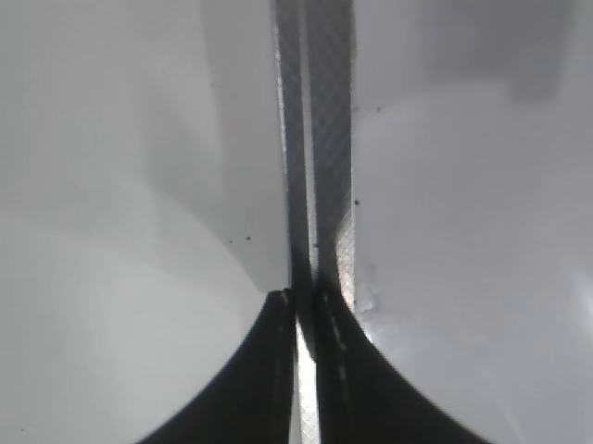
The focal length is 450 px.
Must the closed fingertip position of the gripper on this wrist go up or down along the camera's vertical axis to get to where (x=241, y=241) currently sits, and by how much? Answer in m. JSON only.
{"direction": "up", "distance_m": 0.026}

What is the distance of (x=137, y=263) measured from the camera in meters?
0.12

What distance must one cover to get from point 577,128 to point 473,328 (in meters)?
0.07

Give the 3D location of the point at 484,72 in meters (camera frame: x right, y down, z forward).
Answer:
(0.044, -0.032, 0.109)

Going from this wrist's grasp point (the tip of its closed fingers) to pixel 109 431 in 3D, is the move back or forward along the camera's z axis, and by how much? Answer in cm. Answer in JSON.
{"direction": "forward", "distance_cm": 2.8}

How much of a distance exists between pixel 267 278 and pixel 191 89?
0.183ft

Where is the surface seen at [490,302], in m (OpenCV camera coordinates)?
(0.058, 0.029, 0.137)

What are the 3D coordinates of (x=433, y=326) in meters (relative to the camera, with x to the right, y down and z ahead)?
(0.041, 0.036, 0.139)

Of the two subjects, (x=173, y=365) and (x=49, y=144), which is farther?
(x=173, y=365)

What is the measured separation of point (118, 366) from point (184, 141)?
0.242 ft

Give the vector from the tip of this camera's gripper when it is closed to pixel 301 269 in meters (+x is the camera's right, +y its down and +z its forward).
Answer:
(-0.001, -0.018, 0.006)

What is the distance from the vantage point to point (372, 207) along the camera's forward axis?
122 mm

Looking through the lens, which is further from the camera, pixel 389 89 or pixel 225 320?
pixel 225 320

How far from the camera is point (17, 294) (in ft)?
0.42

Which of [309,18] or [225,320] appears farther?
[225,320]

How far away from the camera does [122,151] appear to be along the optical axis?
0.11 meters

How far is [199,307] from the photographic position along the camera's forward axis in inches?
5.18

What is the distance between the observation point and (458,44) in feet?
0.35

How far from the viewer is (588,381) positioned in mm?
151

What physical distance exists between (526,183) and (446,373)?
0.216 feet

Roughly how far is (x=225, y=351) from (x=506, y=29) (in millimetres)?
114

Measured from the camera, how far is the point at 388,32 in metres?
0.10

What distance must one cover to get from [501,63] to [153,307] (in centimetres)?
11.1

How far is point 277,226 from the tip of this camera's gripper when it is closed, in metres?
0.03

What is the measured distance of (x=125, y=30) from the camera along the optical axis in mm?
103
